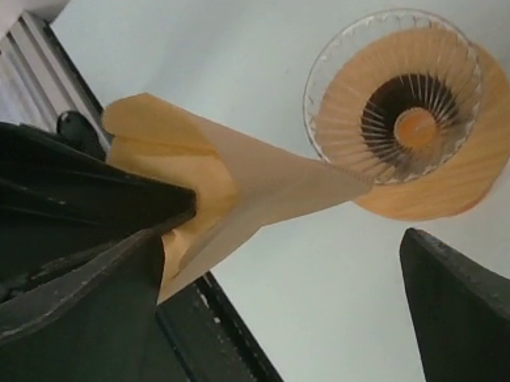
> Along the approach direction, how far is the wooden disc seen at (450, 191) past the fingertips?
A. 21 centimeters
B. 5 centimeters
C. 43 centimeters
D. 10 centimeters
D
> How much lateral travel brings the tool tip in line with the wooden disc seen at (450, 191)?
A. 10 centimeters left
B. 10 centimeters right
B
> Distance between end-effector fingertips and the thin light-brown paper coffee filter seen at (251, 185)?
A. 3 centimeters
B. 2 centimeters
B
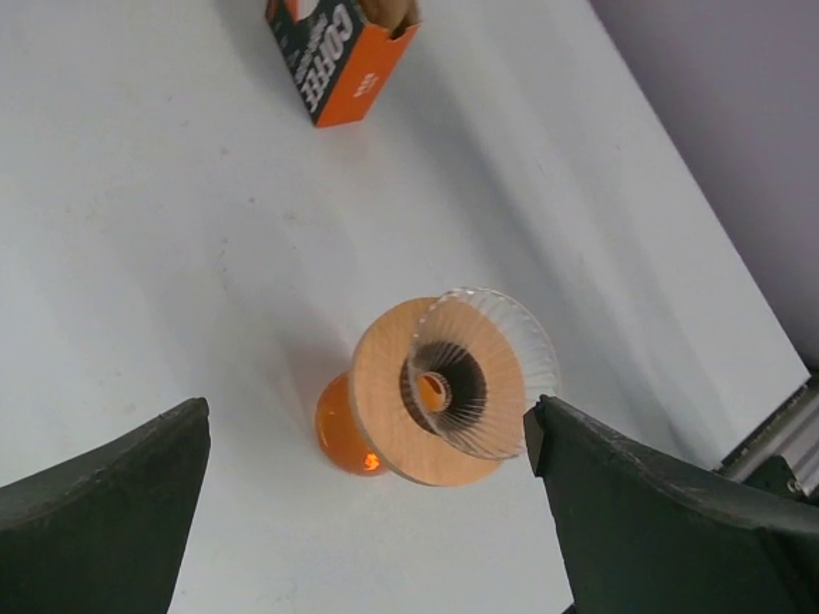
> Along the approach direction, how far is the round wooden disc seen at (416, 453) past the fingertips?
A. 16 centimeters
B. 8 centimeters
B
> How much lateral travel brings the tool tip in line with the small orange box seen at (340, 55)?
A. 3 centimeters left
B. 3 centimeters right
A
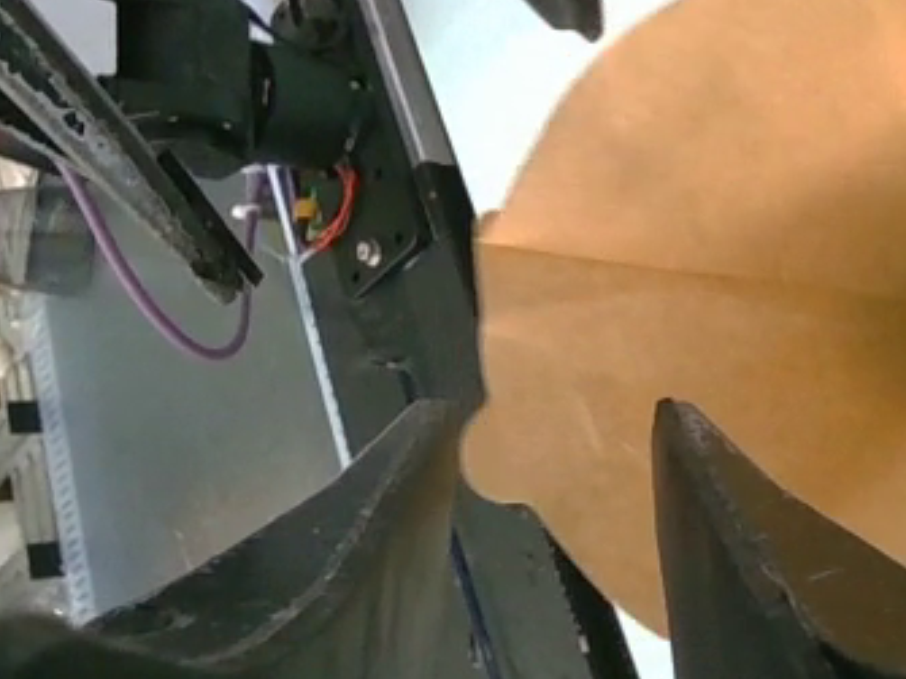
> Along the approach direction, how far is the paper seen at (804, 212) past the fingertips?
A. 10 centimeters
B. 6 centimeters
B
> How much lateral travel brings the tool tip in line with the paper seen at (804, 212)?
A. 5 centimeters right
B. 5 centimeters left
A
